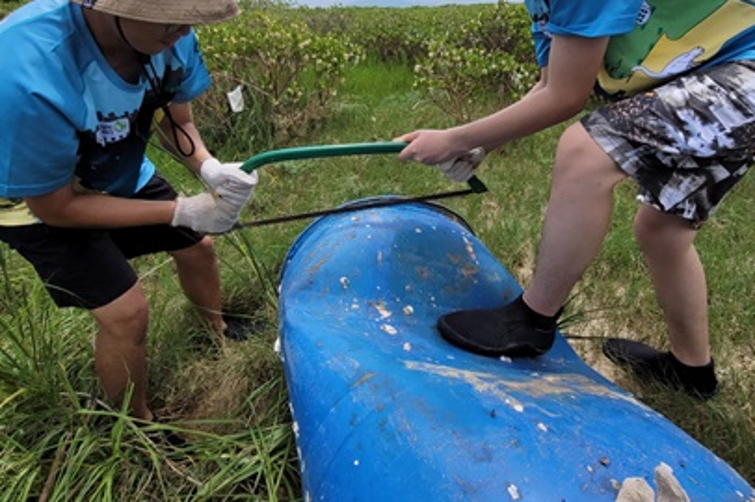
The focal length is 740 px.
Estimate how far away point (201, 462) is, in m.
1.61
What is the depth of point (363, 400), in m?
1.24
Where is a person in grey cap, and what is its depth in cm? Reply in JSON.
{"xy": [653, 45], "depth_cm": 142.8}
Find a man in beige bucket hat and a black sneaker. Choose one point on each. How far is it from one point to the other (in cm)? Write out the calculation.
Man in beige bucket hat: at (105, 121), depth: about 158.5 cm
Black sneaker: at (501, 330), depth: about 150.3 cm
Difference across the image: about 94.2 cm
Depth difference = 158.5 - 150.3 = 8.2 cm
Straight-line distance = sqrt(difference across the image^2 + depth difference^2) = sqrt(94.2^2 + 8.2^2) = 94.6 cm
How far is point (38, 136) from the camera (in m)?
1.38
